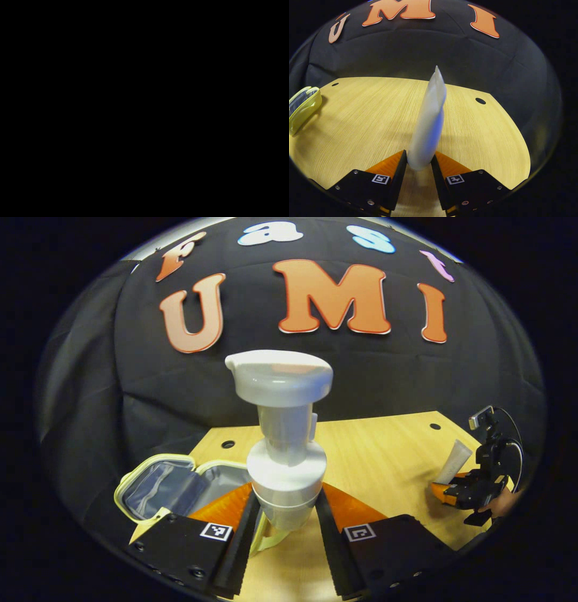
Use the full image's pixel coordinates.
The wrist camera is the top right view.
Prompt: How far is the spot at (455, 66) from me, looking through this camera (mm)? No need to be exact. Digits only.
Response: 438

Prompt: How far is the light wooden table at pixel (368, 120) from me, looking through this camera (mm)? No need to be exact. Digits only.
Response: 221

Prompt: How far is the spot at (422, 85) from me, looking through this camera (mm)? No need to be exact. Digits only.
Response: 459

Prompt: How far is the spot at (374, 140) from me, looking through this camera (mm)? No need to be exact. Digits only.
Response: 177

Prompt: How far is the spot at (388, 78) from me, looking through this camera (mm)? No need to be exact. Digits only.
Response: 487

